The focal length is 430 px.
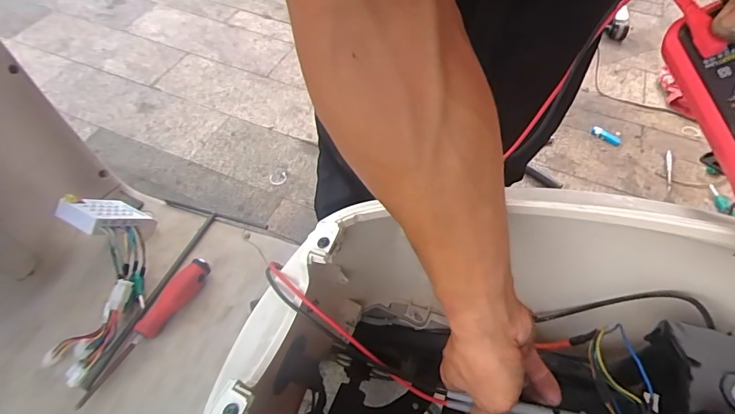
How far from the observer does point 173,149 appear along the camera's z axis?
3.717 ft

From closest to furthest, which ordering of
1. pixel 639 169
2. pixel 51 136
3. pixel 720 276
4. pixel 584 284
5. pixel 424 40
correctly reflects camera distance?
pixel 424 40
pixel 720 276
pixel 584 284
pixel 51 136
pixel 639 169

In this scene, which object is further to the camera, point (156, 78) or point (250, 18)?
point (250, 18)

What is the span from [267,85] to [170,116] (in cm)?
29.4

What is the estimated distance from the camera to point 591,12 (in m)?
0.46

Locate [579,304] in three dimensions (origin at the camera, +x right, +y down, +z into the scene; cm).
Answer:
(22.3, 10.2, 45.1)

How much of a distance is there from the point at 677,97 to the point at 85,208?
1548 mm

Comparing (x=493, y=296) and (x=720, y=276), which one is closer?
(x=493, y=296)

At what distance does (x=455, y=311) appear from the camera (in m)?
0.30

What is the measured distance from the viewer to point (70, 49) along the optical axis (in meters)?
1.30

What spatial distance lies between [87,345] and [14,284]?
0.14 metres

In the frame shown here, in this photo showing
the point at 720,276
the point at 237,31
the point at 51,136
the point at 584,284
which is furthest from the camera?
the point at 237,31

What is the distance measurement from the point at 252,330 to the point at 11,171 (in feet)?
1.35

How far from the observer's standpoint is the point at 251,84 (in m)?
1.31

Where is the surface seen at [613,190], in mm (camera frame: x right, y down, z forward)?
(647, -45, 1129)

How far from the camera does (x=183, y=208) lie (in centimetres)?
67.7

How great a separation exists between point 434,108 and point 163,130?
3.735 feet

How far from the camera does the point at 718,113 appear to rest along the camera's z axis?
23.7 centimetres

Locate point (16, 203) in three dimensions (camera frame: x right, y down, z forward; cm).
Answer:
(-45.8, -0.4, 56.0)

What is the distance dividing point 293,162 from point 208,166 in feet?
0.71

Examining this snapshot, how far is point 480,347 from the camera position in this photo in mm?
304

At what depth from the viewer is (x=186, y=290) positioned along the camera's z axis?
0.56 meters
